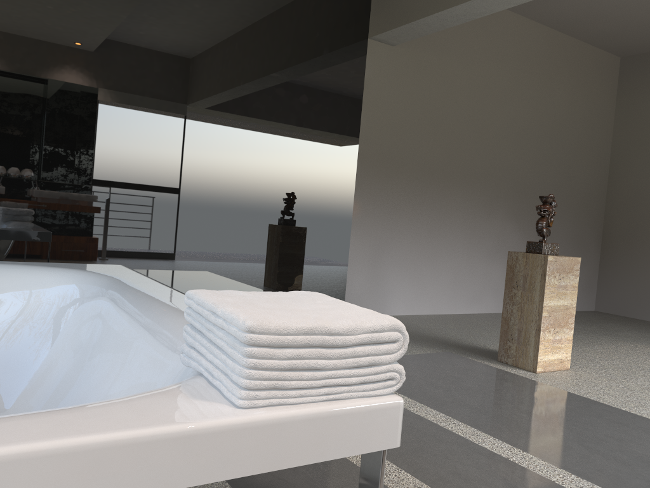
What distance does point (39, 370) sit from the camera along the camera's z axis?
200 cm

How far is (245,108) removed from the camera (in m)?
4.10

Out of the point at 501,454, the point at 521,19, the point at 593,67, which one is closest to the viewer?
the point at 501,454

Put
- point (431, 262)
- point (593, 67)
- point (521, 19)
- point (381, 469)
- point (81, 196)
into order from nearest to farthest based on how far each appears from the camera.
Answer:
point (381, 469), point (81, 196), point (431, 262), point (521, 19), point (593, 67)

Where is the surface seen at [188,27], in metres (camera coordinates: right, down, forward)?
(-0.93, -1.43, 3.83)

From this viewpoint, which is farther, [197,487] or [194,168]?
[194,168]

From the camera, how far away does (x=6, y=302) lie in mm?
2122

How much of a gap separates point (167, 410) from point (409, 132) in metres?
4.45

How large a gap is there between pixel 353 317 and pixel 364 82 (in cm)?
400

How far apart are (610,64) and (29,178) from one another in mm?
6210

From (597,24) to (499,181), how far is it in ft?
6.18

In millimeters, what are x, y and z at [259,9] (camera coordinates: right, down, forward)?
(-474, -1664, 4103)

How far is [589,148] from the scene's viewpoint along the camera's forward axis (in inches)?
253

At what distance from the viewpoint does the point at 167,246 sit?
3.86m

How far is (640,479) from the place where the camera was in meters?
1.92

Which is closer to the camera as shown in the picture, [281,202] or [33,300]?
[33,300]

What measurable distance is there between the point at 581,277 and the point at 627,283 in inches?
19.4

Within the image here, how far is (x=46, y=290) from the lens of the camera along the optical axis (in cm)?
216

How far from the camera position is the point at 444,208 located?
525 cm

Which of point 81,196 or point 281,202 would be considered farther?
point 281,202

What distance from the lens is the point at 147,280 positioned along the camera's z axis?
211 cm

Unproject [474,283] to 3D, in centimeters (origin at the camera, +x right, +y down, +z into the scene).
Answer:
(147, 44, 555)

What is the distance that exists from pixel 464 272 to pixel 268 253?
215 cm
